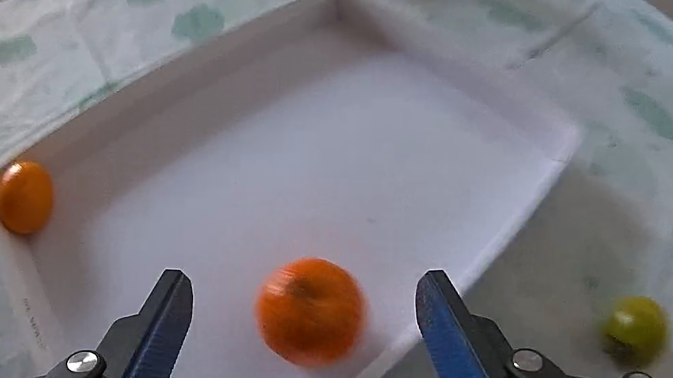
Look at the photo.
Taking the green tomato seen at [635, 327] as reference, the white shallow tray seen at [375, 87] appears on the left side in the photo.
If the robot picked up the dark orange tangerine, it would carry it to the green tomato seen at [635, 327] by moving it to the right in the frame.
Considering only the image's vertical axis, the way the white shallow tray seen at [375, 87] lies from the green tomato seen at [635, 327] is up.
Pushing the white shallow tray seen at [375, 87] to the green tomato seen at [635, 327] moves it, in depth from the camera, closer
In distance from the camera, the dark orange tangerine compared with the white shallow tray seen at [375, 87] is closer.
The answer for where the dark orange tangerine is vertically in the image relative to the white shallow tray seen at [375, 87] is down.
